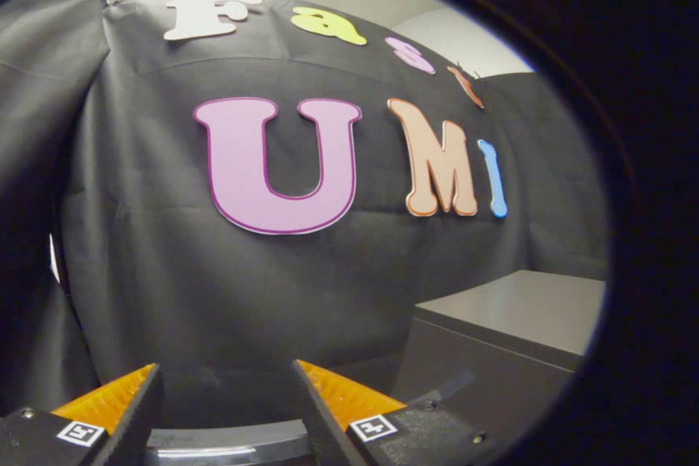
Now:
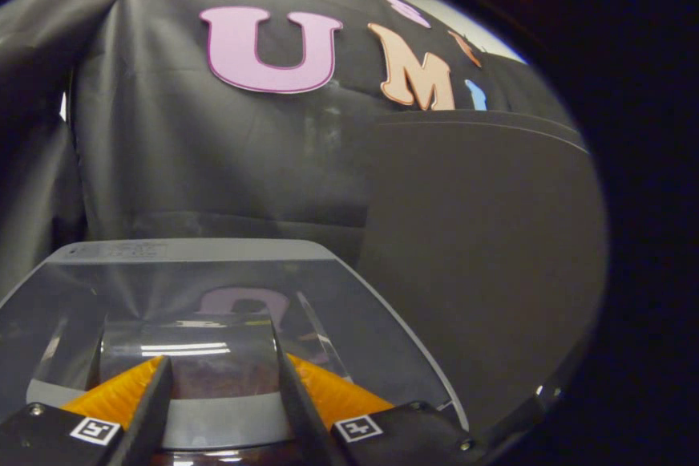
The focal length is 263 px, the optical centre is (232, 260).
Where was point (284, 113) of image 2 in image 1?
[301, 258]
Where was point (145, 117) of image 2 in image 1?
[147, 277]
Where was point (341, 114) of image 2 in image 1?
[362, 246]
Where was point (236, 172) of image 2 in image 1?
[255, 333]
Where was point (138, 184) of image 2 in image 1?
[151, 350]
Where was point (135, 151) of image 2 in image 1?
[141, 316]
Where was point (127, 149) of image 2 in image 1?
[132, 314]
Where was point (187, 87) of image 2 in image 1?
[192, 236]
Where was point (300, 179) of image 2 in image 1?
[320, 328]
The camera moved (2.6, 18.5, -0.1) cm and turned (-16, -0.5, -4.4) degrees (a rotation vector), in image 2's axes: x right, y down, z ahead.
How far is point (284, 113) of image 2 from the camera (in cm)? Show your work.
Same point in image 1: (301, 258)
Lens distortion: too large to triangulate
Depth ≈ 36.8 cm
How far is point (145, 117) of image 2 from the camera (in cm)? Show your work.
Same point in image 1: (147, 277)
Lens distortion: too large to triangulate
Depth ≈ 34.9 cm
